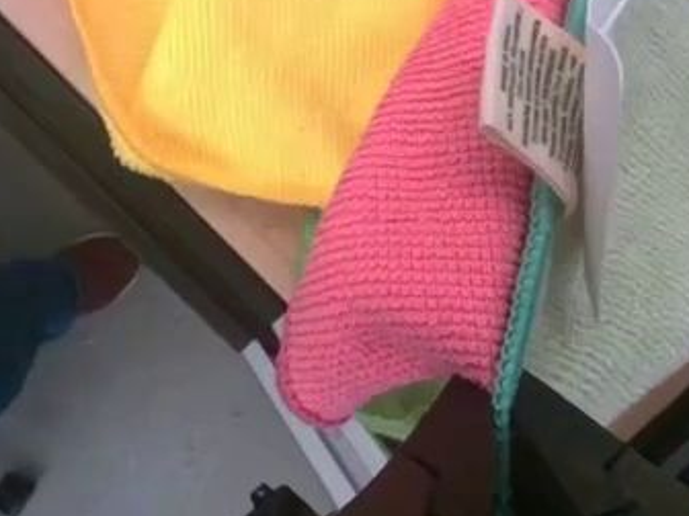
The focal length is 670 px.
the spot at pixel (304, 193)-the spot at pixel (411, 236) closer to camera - the spot at pixel (411, 236)
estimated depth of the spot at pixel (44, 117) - 7.5 inches
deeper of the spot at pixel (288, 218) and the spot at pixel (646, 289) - the spot at pixel (288, 218)
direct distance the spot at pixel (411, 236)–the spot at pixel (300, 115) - 3.1 inches
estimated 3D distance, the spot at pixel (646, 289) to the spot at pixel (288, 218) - 3.9 inches
